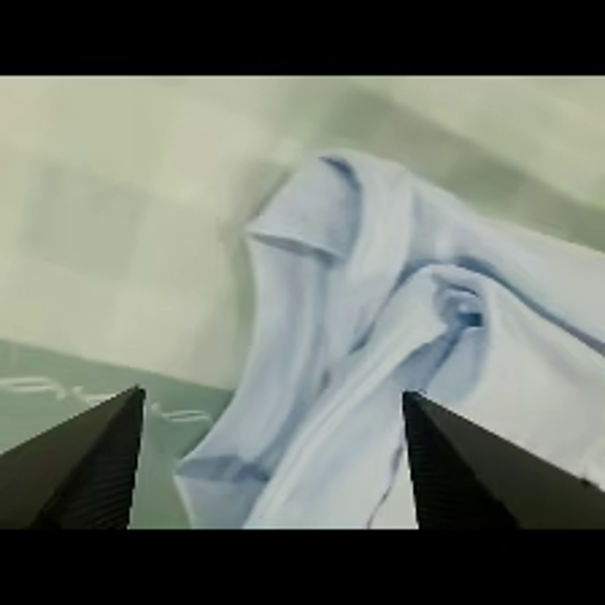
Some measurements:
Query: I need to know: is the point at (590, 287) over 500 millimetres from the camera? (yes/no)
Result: No.
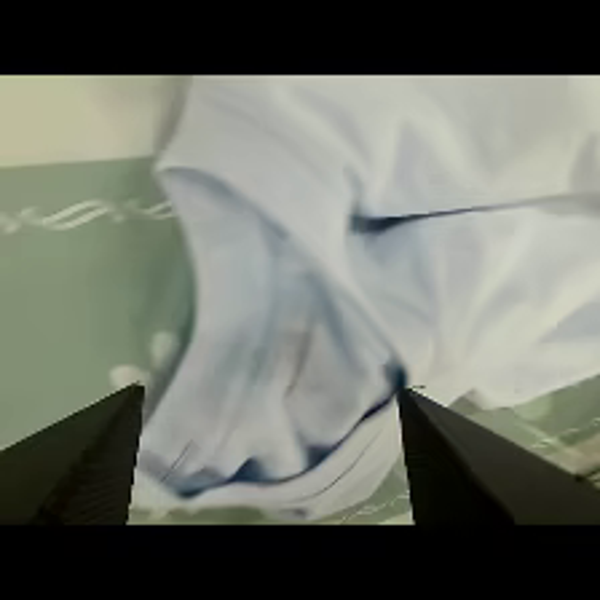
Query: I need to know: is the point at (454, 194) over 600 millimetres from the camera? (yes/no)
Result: No.
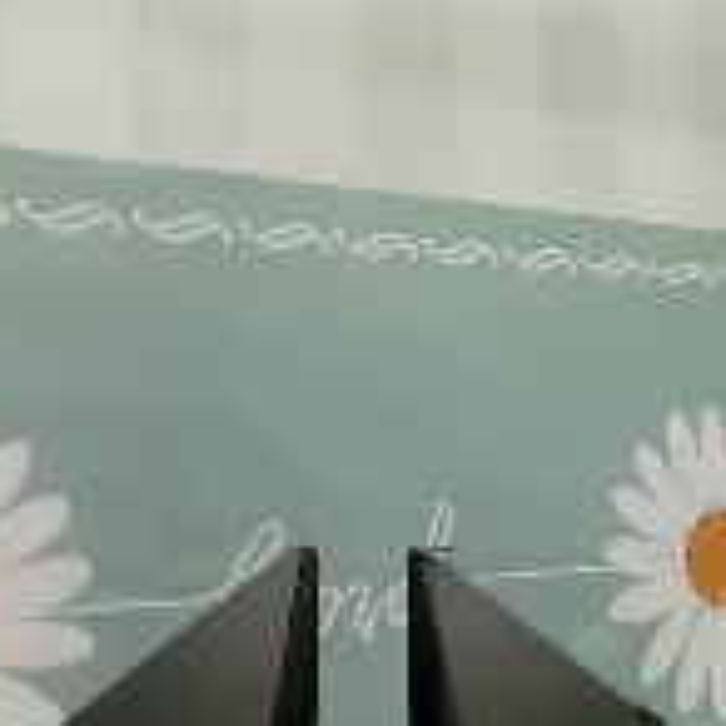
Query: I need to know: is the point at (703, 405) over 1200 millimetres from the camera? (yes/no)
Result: No.
